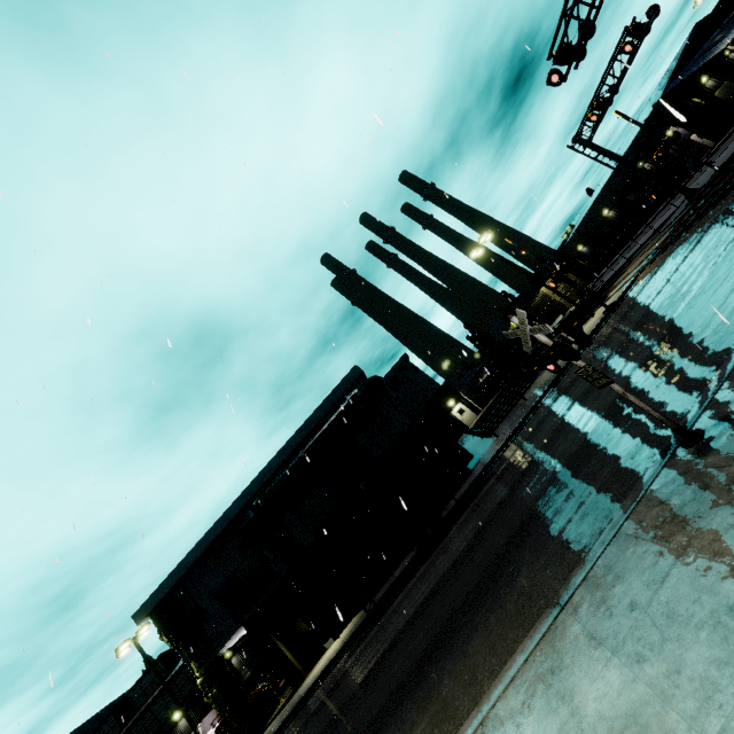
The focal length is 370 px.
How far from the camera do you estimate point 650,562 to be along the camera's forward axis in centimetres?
397

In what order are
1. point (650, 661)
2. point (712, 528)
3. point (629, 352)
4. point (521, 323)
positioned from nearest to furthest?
point (650, 661) < point (712, 528) < point (521, 323) < point (629, 352)

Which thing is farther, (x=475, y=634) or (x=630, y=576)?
(x=475, y=634)

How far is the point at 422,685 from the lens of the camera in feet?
24.9

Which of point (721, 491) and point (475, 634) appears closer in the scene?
point (721, 491)

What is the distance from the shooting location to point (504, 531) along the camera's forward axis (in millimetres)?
10117

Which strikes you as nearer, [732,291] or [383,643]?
[732,291]

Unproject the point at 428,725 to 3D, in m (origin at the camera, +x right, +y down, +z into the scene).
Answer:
(1.04, 6.08, 6.23)

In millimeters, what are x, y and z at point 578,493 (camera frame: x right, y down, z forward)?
(4390, 2629, 7613)

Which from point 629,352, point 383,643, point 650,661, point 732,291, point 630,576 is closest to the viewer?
point 650,661

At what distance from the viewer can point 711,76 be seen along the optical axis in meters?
41.2

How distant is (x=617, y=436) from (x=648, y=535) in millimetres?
4254

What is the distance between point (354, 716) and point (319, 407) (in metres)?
17.6

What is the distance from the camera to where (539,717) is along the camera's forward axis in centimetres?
378

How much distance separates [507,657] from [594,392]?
30.5 feet

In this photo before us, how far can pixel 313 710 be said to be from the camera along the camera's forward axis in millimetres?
15164

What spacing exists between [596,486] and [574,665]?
403 centimetres

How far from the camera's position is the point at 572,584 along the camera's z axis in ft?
16.1

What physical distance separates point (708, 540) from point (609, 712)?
5.90ft

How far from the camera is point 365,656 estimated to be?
13969mm

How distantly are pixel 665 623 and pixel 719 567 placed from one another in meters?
0.68

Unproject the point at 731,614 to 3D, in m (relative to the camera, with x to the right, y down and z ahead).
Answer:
(2.81, 1.91, 2.83)

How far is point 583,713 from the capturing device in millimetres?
3354
